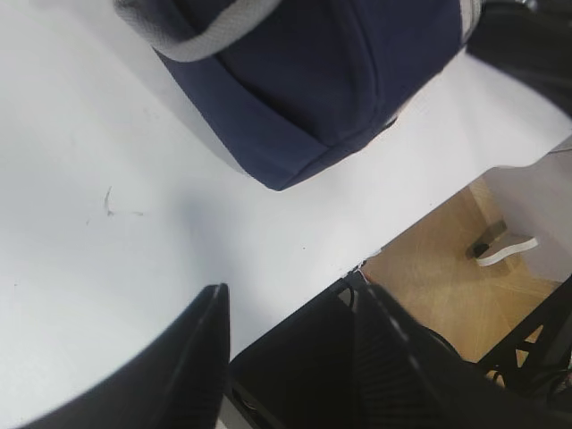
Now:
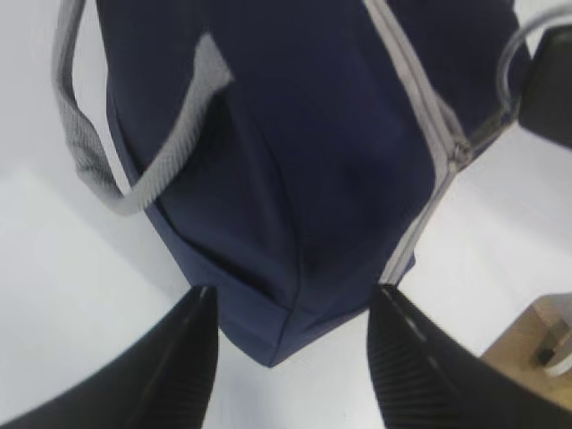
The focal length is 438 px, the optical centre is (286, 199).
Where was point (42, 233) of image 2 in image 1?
[9, 43]
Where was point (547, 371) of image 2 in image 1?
[479, 261]
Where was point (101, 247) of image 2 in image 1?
[72, 66]
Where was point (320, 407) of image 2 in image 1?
[283, 243]
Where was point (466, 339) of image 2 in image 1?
[421, 199]
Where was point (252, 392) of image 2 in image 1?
[222, 224]
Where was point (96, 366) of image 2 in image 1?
[70, 183]
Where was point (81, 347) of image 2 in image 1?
[55, 163]
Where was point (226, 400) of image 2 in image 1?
[197, 228]
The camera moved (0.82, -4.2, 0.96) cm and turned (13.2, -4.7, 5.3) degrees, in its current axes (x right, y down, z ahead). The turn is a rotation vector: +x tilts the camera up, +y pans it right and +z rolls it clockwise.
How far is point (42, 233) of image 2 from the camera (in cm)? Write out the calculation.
In image 1: (9, 43)
Lens distortion: small
With the camera's turn undone = (9, 43) rotated by (-13.2, 4.7, -5.3) degrees = (60, 176)
Parallax in y = 176 - 233 = -57 px
Pixels from centre = 176 - 199 = -23 px
Depth = (focal length · move down - pixels from centre · move ahead) / parallax = (438 · (-4.2) - (-23) · 0.96) / (-57) = (-1839.6 - (-22.08)) / (-57) = -1817.52 / (-57) = 31.9 cm
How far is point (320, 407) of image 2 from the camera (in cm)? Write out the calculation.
In image 1: (283, 243)
Lens distortion: small
With the camera's turn undone = (283, 243) rotated by (-13.2, 4.7, -5.3) degrees = (329, 348)
Parallax in y = 348 - 407 = -59 px
Pixels from centre = 348 - 199 = 149 px
Depth = (focal length · move down - pixels from centre · move ahead) / parallax = (438 · (-4.2) - 149 · 0.96) / (-59) = (-1839.6 - 143.04) / (-59) = -1982.64 / (-59) = 33.6 cm
